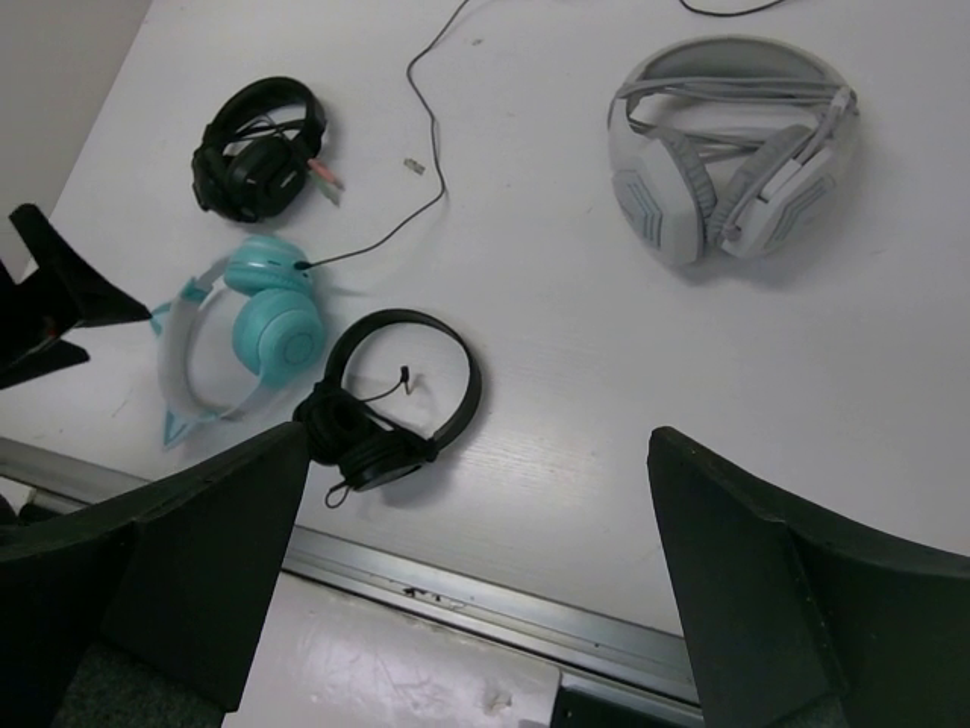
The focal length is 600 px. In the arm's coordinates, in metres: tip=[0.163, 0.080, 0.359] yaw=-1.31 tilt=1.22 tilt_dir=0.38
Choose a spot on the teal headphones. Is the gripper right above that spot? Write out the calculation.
Teal headphones: pixel (265, 319)
Going straight down, the gripper lands at: (635, 524)
Gap right in the picture ≈ -0.306 m
Gap up in the picture ≈ 0.179 m
Picture right, in the arm's axes = (cos(yaw), sin(yaw)) = (cos(-1.31), sin(-1.31)) = (0.258, -0.966)
Picture up, in the arm's axes = (-sin(yaw), cos(yaw)) = (0.966, 0.258)
Move = gap right × picture right + gap up × picture up = -0.306 × (0.258, -0.966) + 0.179 × (0.966, 0.258) = (0.094, 0.342) m
New position = tip + move = (0.163, 0.080) + (0.094, 0.342) = (0.257, 0.422) m
Length of the move = √(0.094² + 0.342²) = 0.355 m
Lined up (within 0.02 m)? 0.355 ≥ 0.02, so no
